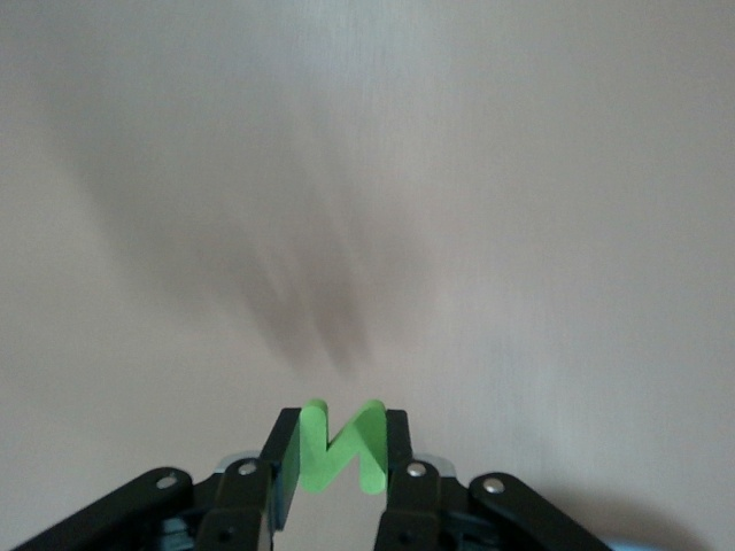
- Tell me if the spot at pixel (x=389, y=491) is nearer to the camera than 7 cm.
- No.
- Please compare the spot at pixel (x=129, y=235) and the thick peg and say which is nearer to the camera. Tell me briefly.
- I don't see any thick peg in this image.
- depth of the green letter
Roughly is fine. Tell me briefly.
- It's 15 cm away.
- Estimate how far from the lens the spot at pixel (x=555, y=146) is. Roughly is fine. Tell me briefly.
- Looks like 18 cm.
